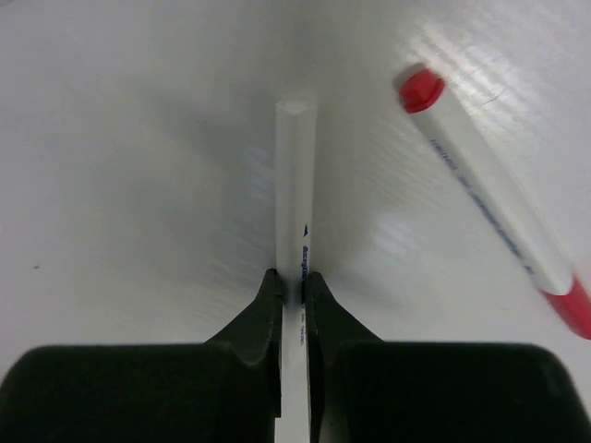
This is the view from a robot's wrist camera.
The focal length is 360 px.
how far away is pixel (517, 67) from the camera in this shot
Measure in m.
Roughly 0.098 m from the viewpoint.

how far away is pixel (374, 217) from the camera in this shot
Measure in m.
Roughly 0.129 m from the viewpoint.

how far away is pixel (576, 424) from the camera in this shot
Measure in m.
Roughly 0.030 m from the viewpoint.

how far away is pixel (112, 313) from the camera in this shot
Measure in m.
Roughly 0.175 m from the viewpoint.

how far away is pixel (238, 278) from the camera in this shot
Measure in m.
Roughly 0.153 m from the viewpoint.

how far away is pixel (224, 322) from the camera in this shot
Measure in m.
Roughly 0.170 m from the viewpoint.

